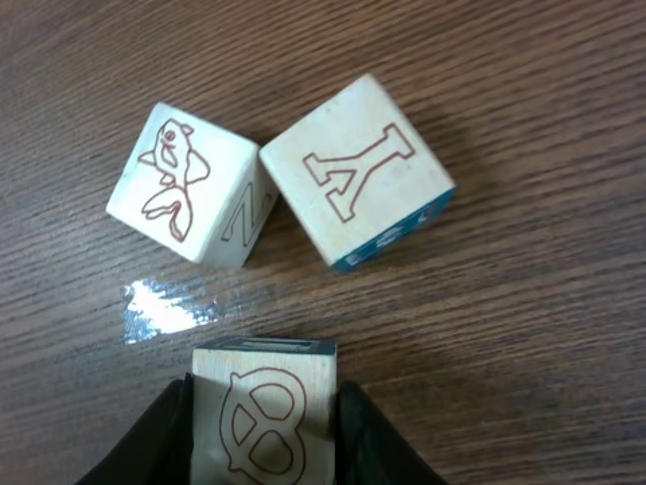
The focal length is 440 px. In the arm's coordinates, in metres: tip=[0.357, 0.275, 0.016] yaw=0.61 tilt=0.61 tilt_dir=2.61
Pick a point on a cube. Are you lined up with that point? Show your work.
Cube: pixel (360, 175)
Spot straight below the gripper: (264, 401)
Gap right in the picture ≈ 0.021 m
Gap up in the picture ≈ 0.048 m
Picture right, in the arm's axes = (cos(yaw), sin(yaw)) = (cos(0.61), sin(0.61)) = (0.820, 0.573)
Picture up, in the arm's axes = (-sin(yaw), cos(yaw)) = (-0.573, 0.820)
Move = gap right × picture right + gap up × picture up = 0.021 × (0.820, 0.573) + 0.048 × (-0.573, 0.820) = (-0.010, 0.051) m
Target = tip + move = (0.357, 0.275) + (-0.010, 0.051) = (0.347, 0.326) m
Length of the move = √((-0.010)² + 0.051²) = 0.052 m
Lined up (within 0.02 m)? 0.052 ≥ 0.02, so no
